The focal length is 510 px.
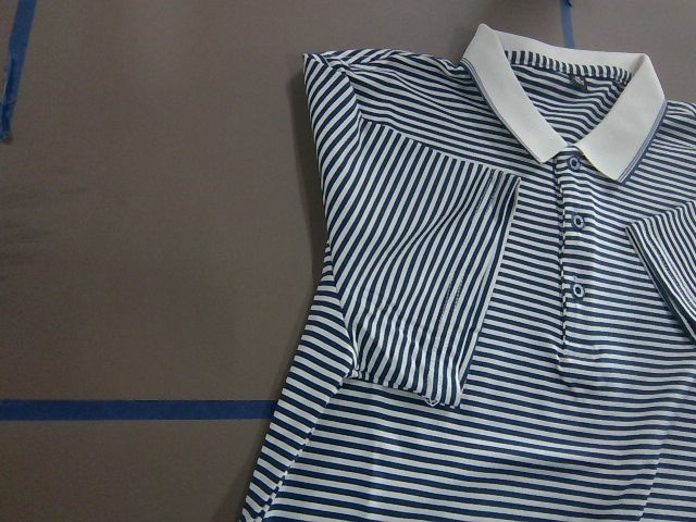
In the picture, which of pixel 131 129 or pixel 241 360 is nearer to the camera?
pixel 241 360

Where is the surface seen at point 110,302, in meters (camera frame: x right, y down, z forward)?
(-0.129, 0.021, 0.274)

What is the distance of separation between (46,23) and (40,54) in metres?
0.02

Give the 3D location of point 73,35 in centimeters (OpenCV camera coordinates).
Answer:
(-17.0, -14.2, 31.2)

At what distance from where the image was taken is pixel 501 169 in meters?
0.37

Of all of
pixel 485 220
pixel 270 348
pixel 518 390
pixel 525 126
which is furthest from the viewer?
pixel 525 126

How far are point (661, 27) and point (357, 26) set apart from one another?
0.979 ft

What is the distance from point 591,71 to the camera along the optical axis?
0.41 m

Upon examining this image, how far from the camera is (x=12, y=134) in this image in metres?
0.28

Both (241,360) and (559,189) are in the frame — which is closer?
(241,360)

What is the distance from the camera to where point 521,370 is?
319mm

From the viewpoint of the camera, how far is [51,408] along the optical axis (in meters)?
0.25

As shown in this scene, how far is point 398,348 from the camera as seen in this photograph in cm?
30.1

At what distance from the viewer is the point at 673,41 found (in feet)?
1.51

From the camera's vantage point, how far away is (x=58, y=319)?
10.42 inches

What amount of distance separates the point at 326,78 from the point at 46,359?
230 millimetres

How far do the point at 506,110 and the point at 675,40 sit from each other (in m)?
0.23

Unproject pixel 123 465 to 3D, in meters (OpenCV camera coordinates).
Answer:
(-0.113, 0.101, 0.253)

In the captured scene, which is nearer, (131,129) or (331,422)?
(331,422)

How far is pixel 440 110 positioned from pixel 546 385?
204mm

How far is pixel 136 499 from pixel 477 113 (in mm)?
330

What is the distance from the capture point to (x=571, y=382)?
0.32m

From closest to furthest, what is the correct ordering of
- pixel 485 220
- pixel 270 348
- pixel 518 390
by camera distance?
pixel 270 348 → pixel 518 390 → pixel 485 220
